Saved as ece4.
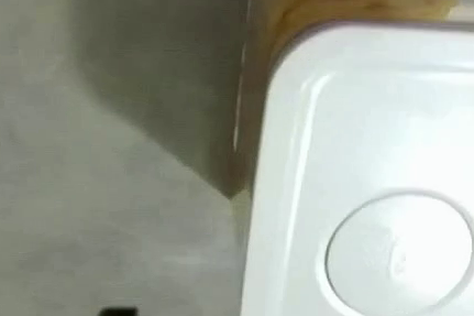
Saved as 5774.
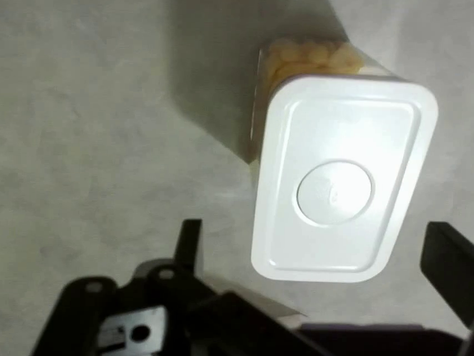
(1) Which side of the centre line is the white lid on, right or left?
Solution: Right
